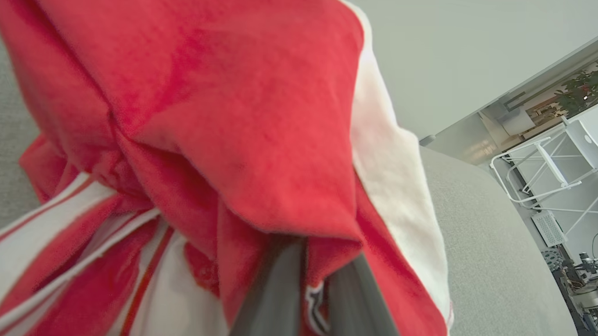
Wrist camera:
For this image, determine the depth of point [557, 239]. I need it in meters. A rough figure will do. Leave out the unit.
2.0
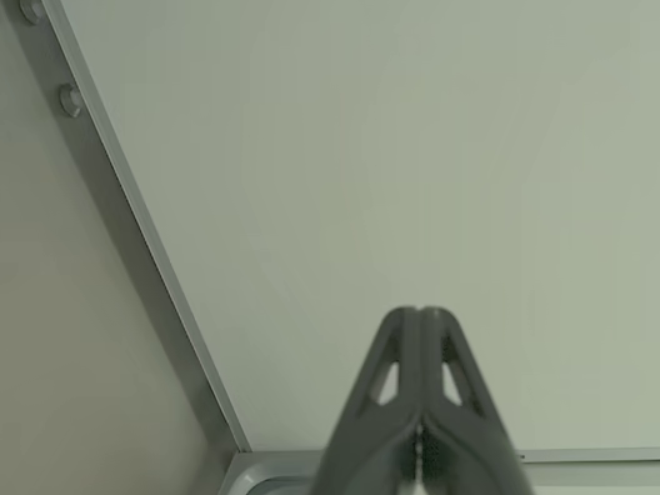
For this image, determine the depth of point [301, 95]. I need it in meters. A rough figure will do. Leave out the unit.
0.6
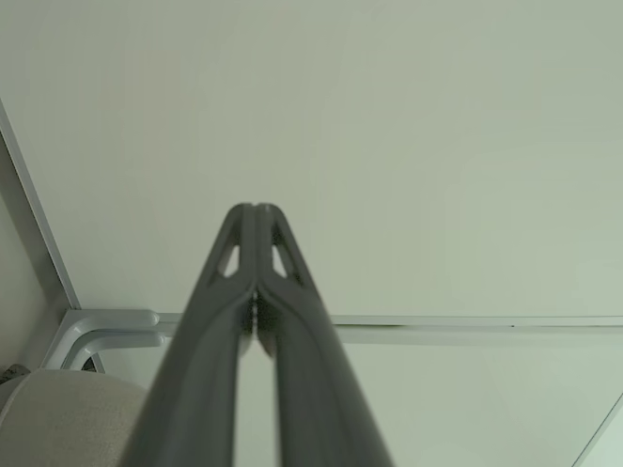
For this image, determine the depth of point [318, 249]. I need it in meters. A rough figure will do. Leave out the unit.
0.8
